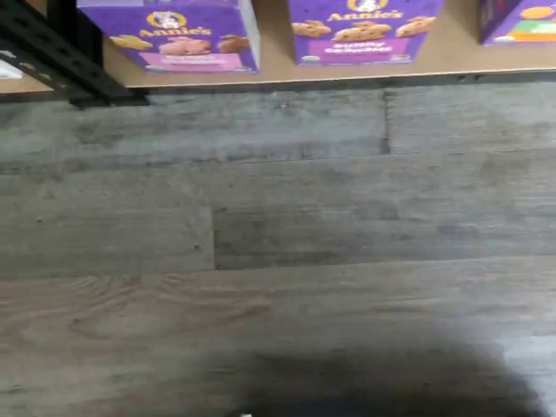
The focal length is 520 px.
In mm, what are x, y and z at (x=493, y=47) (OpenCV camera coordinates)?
(247, -202, 624)

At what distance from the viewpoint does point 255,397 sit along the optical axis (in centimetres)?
68.7

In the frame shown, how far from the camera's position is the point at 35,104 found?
0.729m

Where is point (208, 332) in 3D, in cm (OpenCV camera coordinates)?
(-10.2, 15.2, 69.6)

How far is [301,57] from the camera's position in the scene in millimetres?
603

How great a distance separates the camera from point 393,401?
673 millimetres

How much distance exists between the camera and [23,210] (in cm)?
72.1

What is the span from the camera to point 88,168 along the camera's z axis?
719 millimetres

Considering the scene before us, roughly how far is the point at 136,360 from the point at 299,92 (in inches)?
16.50

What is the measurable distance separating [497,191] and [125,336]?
1.722 feet

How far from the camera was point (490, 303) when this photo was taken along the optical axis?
672 mm

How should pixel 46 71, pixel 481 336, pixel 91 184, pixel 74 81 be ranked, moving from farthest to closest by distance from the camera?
1. pixel 91 184
2. pixel 481 336
3. pixel 74 81
4. pixel 46 71

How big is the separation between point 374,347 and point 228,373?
19.5 cm

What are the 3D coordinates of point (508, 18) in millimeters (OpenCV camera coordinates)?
(230, -205, 543)

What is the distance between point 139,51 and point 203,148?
0.181m

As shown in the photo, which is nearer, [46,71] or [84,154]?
[46,71]

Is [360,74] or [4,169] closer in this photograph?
[360,74]

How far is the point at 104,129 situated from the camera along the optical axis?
2.365 ft

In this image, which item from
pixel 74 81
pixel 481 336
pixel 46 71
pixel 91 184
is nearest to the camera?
pixel 46 71

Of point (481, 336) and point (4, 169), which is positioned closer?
point (481, 336)

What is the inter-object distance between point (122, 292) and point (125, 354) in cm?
8.3

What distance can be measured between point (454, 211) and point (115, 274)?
1.504ft

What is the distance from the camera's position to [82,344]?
27.81 inches
